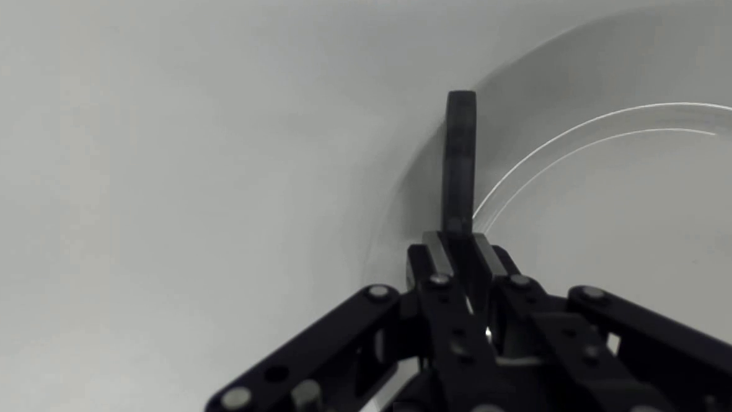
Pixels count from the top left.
How much distance separates the camera from the dark handle at column 460, row 154?
=> 161 mm
distance from camera to the spot at column 128, row 306?
=> 219 mm
The spot at column 128, row 306 to the spot at column 643, row 164, how far?
=> 255 mm
Work out how far the spot at column 603, row 79 is from the camera's viewpoint.
=> 172 mm
Would the spot at column 395, row 57 be more than 79 mm from the camera in this shot?
=> Yes
Distance from the spot at column 603, row 79 to the dark handle at column 460, row 154?
=> 69 mm
